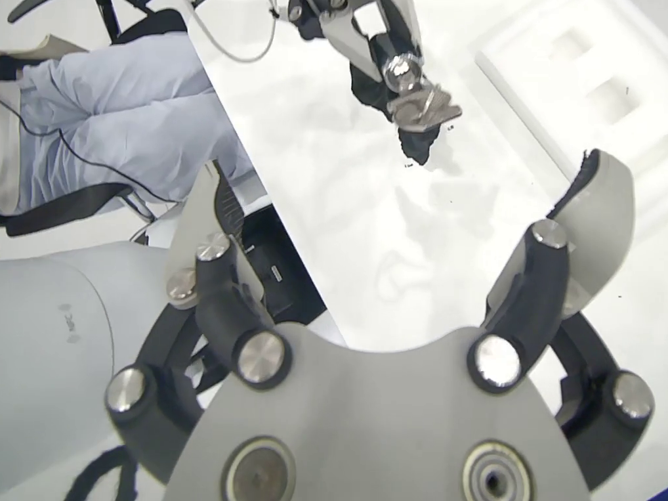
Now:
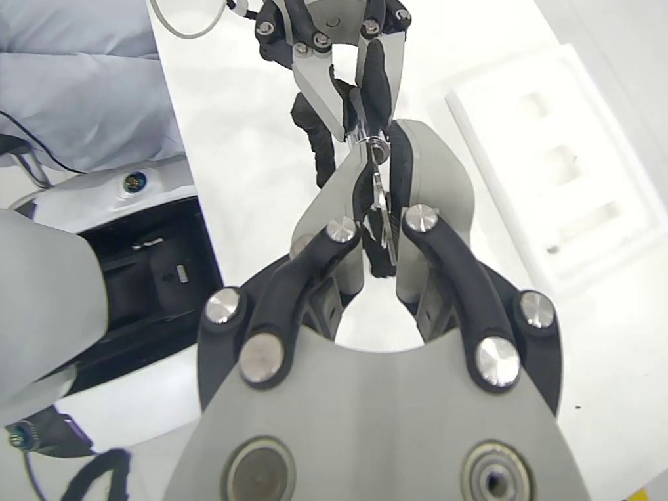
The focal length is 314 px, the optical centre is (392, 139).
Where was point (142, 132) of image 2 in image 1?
[217, 156]
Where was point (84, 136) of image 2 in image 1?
[173, 170]
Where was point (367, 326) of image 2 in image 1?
[444, 291]
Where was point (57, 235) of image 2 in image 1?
[168, 253]
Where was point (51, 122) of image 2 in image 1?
[143, 164]
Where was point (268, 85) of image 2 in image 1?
[309, 89]
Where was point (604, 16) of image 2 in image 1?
out of view
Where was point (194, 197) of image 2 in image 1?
[270, 206]
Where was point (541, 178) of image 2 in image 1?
[594, 118]
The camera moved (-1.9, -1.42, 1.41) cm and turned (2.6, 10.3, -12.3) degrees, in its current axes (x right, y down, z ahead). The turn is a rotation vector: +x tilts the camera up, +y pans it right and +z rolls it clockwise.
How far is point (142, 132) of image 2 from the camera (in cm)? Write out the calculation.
In image 1: (217, 156)
Lens distortion: too large to triangulate
Depth by eye ≈ 56.5 cm
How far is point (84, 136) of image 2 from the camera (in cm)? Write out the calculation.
In image 1: (173, 170)
Lens distortion: too large to triangulate
Depth by eye ≈ 52.3 cm
